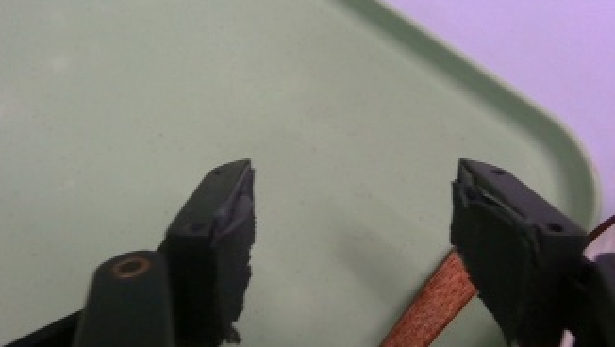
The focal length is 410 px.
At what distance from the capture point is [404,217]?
0.150 meters

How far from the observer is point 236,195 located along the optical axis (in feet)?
0.275

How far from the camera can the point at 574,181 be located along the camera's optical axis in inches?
5.88

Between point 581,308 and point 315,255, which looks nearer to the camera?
point 581,308

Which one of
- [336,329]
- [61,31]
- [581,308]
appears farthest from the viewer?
[61,31]

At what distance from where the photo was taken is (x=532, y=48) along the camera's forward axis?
0.181 m

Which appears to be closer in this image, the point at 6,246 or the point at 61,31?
the point at 6,246

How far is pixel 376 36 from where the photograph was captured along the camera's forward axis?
0.179m

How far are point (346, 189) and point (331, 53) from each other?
62 mm

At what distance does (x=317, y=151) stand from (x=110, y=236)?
0.269ft

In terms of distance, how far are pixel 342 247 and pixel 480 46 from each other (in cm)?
11.2

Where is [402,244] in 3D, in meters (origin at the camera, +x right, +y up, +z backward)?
(0.034, -0.025, -0.147)

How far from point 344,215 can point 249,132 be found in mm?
50

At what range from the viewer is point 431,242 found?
147 mm

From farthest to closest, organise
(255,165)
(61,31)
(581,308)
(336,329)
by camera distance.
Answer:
(61,31), (255,165), (336,329), (581,308)

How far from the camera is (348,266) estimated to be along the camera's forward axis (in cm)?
14.4

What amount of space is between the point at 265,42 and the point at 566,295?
0.150 metres

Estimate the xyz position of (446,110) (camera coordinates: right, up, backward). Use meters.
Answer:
(0.057, 0.026, -0.166)

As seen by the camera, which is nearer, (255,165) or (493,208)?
(493,208)

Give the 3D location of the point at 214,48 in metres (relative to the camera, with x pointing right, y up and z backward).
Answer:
(-0.040, 0.055, -0.179)

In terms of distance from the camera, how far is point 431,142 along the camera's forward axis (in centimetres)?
16.1

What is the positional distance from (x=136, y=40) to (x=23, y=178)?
0.072m

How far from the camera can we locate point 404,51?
175mm
